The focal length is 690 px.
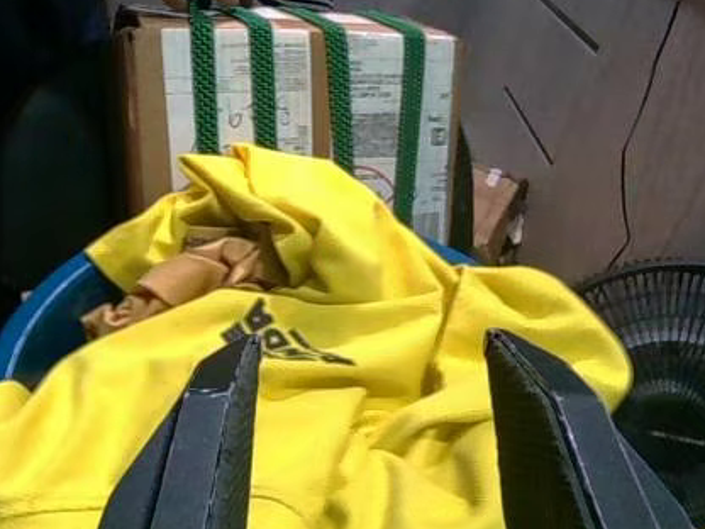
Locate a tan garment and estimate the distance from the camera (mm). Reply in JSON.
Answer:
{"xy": [192, 275], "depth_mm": 375}

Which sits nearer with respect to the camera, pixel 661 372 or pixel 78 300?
pixel 78 300

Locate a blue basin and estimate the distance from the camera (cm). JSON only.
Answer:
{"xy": [33, 334], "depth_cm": 34.7}

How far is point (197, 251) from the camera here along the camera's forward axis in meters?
0.391

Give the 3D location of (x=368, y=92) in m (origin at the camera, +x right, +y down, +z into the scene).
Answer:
(0.011, -0.124, 0.505)

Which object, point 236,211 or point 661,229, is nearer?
point 236,211

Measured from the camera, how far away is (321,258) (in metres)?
0.386

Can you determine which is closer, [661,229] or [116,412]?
[116,412]

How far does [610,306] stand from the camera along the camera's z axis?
68.7 cm

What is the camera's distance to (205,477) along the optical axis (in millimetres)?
75

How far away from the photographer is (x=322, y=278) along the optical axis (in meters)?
0.387

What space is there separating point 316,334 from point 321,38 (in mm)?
229

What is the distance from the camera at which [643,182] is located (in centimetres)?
105.4

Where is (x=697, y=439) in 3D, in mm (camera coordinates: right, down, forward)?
(332, 170, 697)

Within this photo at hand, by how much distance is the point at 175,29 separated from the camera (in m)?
0.447

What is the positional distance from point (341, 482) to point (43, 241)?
35.8 cm

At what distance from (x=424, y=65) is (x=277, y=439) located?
1.137 feet

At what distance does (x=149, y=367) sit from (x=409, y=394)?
5.15 inches

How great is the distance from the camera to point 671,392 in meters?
0.692
